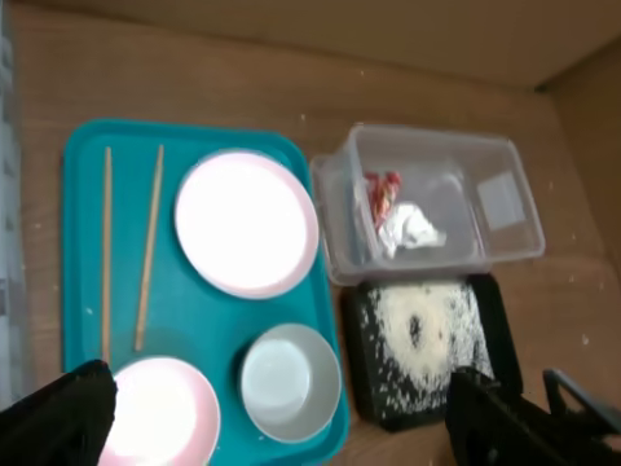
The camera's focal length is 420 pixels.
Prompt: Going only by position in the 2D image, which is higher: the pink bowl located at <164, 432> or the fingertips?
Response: The fingertips

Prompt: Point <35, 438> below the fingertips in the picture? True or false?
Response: True

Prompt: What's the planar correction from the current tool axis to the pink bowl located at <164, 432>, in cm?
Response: 11.4 centimeters to the left, 28.3 centimeters down

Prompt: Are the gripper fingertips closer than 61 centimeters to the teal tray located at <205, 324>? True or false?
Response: True

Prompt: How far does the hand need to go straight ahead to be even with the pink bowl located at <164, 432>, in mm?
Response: Around 211 millimeters

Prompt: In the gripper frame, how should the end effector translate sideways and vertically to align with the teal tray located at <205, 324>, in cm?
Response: 8.7 centimeters to the left, 22.7 centimeters down

